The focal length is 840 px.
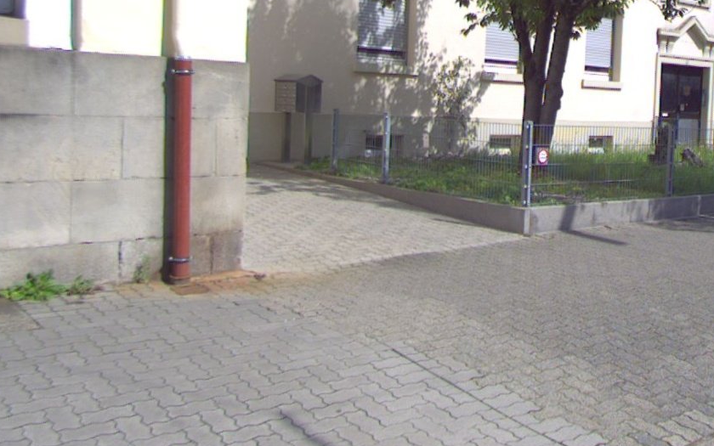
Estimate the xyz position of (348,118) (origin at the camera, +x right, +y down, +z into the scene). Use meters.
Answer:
(-0.13, -1.67, 14.23)

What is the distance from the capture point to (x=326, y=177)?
38.3ft

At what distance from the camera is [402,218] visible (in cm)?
908

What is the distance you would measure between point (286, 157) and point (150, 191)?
717cm

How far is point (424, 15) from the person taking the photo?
583 inches

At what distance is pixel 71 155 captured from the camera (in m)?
5.97

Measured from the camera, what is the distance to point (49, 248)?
599 cm

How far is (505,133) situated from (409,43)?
287cm

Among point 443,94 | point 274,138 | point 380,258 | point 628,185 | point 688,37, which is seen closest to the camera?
point 380,258

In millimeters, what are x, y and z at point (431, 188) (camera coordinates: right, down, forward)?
(884, -388, 9942)

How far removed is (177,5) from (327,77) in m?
7.87

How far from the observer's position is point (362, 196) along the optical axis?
33.7 ft

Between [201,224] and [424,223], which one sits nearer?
[201,224]

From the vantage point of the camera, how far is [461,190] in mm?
9893

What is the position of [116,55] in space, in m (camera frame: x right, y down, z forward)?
(-1.60, -1.10, 6.02)

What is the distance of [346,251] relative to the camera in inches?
298

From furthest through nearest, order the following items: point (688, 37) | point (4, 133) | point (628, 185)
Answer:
point (688, 37) → point (628, 185) → point (4, 133)

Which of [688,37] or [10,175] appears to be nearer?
[10,175]

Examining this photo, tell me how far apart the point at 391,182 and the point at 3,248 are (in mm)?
5489

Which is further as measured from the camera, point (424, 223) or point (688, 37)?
point (688, 37)

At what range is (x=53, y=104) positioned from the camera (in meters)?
5.85

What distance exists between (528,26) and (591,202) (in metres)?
3.29

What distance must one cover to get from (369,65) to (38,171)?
29.4 feet
